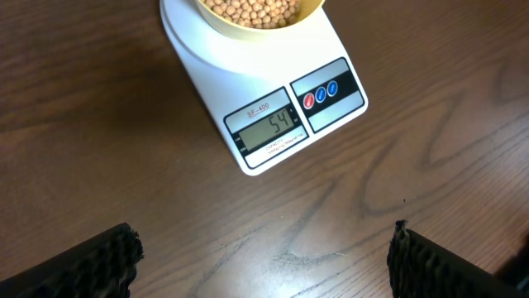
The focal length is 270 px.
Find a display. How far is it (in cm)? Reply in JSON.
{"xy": [276, 123], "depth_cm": 25.5}
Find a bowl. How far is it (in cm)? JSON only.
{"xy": [232, 30], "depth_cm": 19.5}
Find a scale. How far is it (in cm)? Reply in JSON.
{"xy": [278, 85], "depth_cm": 25.4}
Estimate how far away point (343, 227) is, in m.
0.28
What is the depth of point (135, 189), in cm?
24.2
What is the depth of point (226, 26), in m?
0.19
